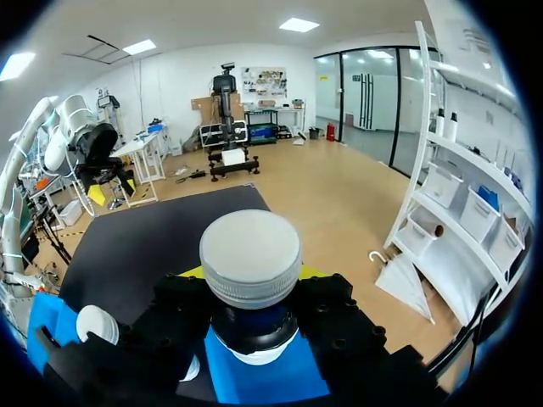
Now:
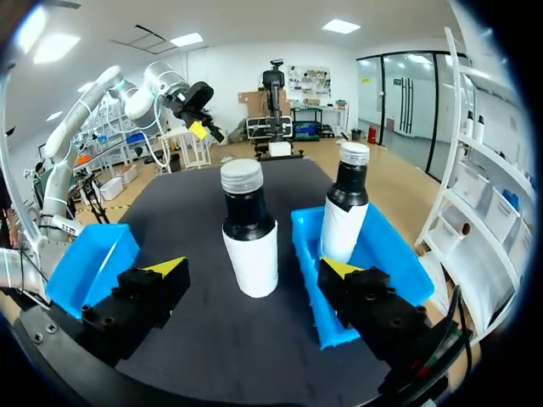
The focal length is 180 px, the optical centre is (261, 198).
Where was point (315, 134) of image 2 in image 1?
[271, 136]
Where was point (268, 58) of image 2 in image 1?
[220, 61]
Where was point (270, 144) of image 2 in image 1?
[223, 153]
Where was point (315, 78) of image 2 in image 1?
[270, 79]
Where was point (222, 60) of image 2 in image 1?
[175, 66]
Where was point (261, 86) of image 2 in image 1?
[212, 92]
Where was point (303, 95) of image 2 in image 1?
[258, 97]
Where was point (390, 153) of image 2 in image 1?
[350, 149]
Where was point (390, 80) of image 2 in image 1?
[349, 77]
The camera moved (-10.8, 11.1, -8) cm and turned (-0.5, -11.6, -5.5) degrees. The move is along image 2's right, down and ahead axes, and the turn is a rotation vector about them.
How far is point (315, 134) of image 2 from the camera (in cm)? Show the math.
Same point in image 1: (271, 136)
Lens distortion: too large to triangulate
Depth by eye ≈ 379.1 cm
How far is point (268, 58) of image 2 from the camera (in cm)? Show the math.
Same point in image 1: (220, 61)
Lens distortion: too large to triangulate
Depth by eye ≈ 321.2 cm
